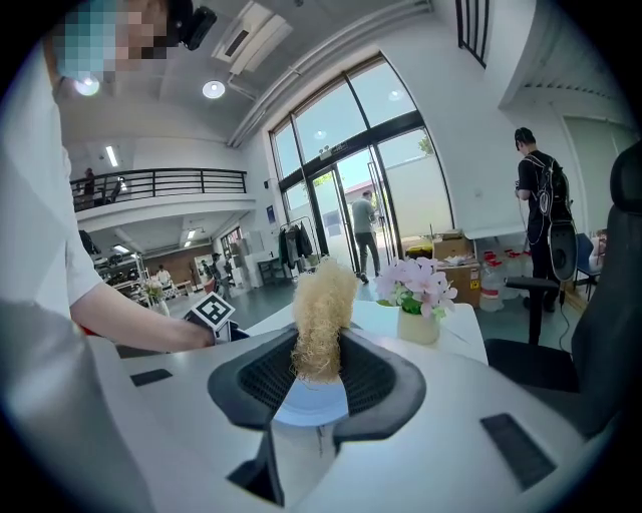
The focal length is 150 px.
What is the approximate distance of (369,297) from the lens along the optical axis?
2.236 metres

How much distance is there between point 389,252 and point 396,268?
2498 mm

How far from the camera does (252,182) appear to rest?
4084 mm

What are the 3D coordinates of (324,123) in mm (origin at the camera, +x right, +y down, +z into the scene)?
(142, -2829, 2694)

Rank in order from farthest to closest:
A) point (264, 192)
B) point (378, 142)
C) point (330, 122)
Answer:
point (264, 192) > point (330, 122) > point (378, 142)

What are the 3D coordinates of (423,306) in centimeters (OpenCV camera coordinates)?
(20.2, 10.0, 24.6)

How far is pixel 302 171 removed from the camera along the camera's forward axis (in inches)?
127.57

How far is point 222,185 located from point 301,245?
10.034 feet

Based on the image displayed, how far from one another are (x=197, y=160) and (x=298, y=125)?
2.929 metres

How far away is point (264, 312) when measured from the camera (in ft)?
8.051

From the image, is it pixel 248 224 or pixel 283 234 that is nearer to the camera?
pixel 283 234

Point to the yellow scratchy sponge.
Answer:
(323,313)

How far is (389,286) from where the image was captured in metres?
0.316

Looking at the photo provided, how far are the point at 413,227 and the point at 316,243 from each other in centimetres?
201.9

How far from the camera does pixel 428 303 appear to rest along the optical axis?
240mm

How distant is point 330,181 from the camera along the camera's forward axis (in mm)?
2971

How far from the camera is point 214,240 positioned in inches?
214.47

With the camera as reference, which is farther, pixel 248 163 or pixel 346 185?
pixel 248 163
